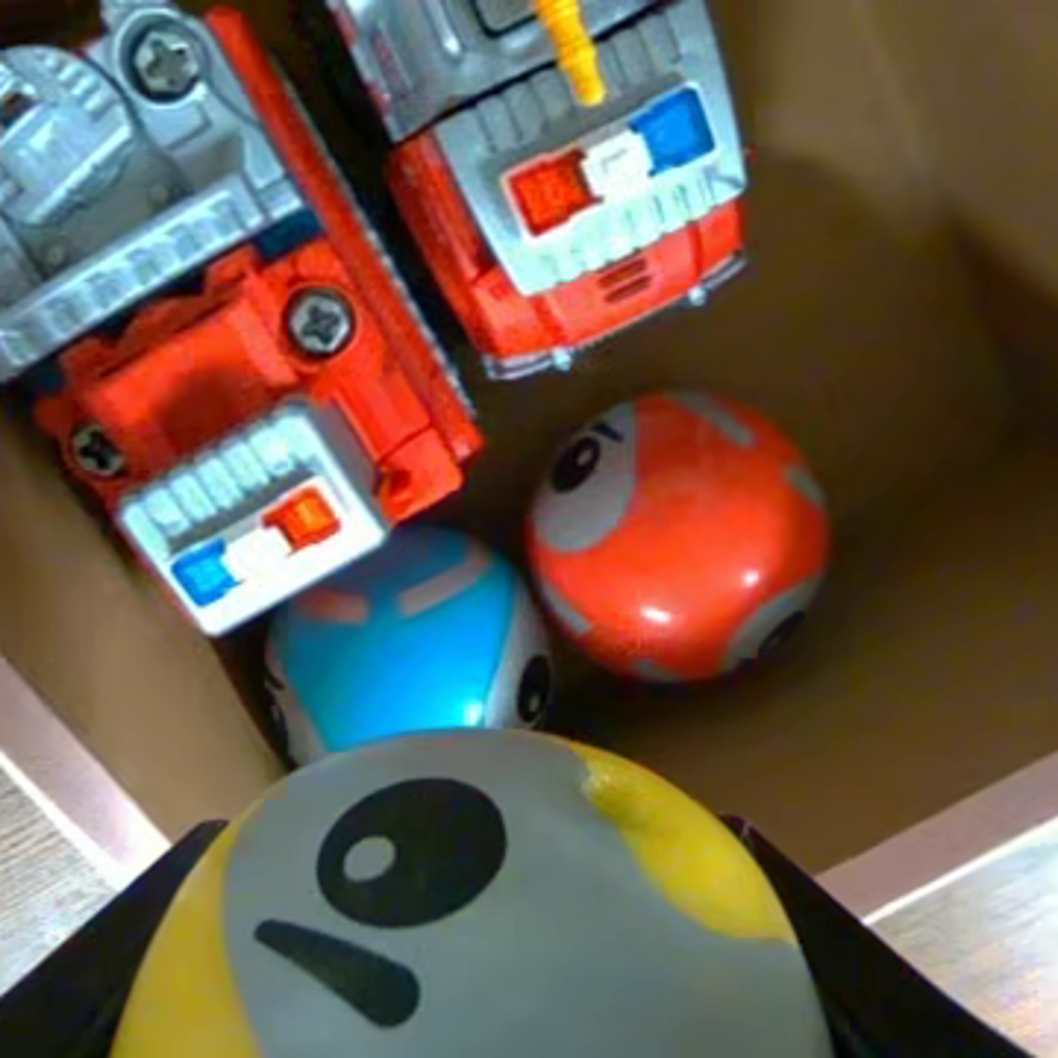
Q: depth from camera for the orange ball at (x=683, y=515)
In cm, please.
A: 17 cm
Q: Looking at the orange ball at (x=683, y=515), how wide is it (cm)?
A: 6 cm
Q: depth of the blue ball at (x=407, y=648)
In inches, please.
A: 7 in
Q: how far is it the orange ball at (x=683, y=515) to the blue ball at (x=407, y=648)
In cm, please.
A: 6 cm
